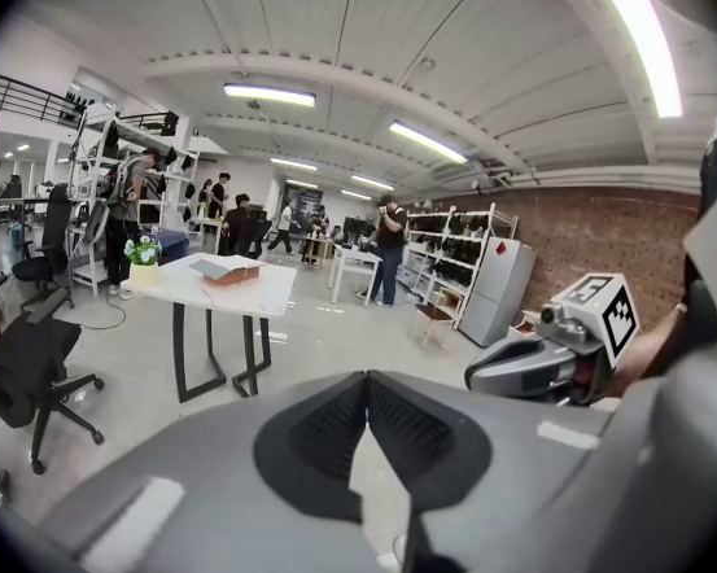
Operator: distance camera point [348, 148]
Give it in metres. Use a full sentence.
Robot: The distance from the camera to point [348, 148] is 3.44 m.
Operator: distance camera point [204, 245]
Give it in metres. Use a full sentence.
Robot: The distance from the camera to point [204, 245] is 3.85 m.
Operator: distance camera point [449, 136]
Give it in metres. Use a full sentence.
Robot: The distance from the camera to point [449, 136] is 2.35 m.
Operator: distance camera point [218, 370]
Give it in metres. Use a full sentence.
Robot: The distance from the camera to point [218, 370] is 1.10 m.
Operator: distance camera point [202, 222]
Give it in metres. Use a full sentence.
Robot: The distance from the camera to point [202, 222] is 3.06 m.
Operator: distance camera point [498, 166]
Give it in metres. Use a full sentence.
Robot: The distance from the camera to point [498, 166] is 2.52 m.
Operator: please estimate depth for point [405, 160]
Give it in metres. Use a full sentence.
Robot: The z-distance from the camera to point [405, 160] is 3.72 m.
